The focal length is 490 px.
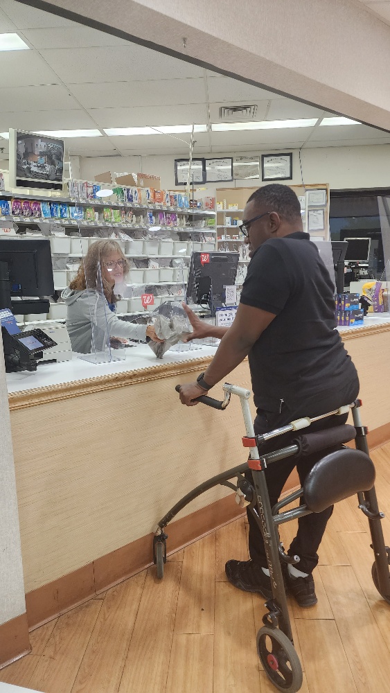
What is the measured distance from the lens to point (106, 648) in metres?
1.62

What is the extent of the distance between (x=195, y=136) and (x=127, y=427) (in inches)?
270

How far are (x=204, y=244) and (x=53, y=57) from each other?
257 cm

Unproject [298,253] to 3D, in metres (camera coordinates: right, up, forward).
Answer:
(0.31, 0.28, 1.47)

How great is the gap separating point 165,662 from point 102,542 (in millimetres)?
483

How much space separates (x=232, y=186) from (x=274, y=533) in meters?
7.93

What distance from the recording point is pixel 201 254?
260 cm

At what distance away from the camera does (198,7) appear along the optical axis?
86.7 inches

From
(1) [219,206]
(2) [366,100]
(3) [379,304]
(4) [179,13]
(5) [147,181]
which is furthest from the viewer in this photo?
(1) [219,206]

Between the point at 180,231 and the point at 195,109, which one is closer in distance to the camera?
the point at 180,231

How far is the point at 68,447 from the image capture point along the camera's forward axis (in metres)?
1.73

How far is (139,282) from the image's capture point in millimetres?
2352

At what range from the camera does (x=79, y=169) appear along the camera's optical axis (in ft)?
30.5

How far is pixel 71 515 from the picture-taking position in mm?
1763

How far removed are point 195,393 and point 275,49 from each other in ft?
6.66

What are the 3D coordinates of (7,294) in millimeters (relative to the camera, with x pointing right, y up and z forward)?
(-764, 214, 1997)

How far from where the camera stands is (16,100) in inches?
245

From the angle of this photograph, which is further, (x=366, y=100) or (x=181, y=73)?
(x=181, y=73)

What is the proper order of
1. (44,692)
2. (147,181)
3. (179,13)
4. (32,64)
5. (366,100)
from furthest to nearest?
(147,181) → (32,64) → (366,100) → (179,13) → (44,692)

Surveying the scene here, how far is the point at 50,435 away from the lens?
5.49 ft

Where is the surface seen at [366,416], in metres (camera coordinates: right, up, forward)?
(1.14, -0.46, 3.24)

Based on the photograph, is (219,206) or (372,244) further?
(219,206)

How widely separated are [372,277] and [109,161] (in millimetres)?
6520
